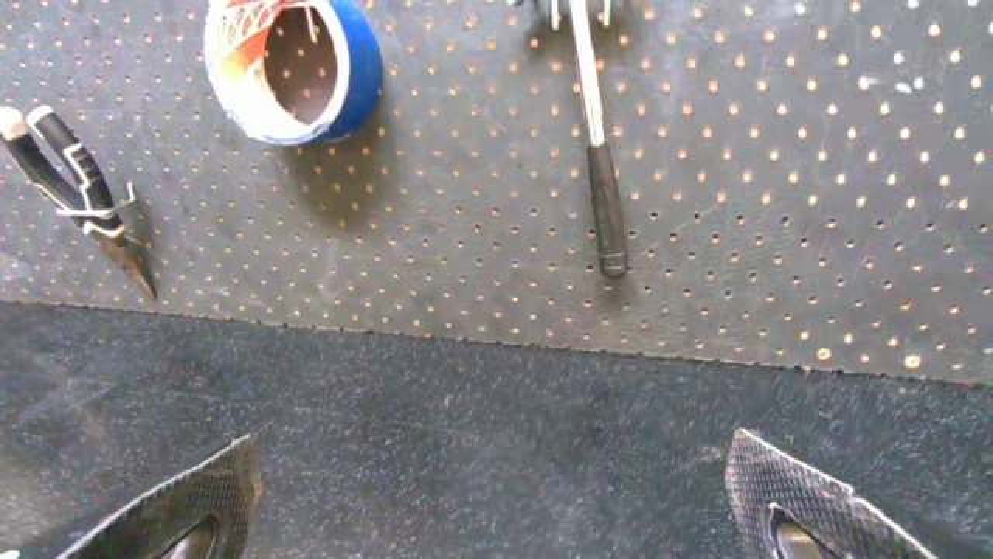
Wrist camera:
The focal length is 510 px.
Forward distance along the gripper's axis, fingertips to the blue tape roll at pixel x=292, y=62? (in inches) Approx. 10.9 in.
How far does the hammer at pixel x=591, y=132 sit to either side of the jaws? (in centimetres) 5.3 cm to the right, more or less.
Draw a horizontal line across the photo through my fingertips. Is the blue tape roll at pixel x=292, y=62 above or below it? The blue tape roll at pixel x=292, y=62 appears above the fingertips in the photo.
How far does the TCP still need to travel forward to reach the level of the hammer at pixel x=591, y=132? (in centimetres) The hammer at pixel x=591, y=132: 23.3 cm.
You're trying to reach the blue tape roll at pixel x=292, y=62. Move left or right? Left, as far as I can tell.
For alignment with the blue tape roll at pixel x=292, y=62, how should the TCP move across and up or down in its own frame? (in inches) Go 5.3 in to the left and 1.8 in up.
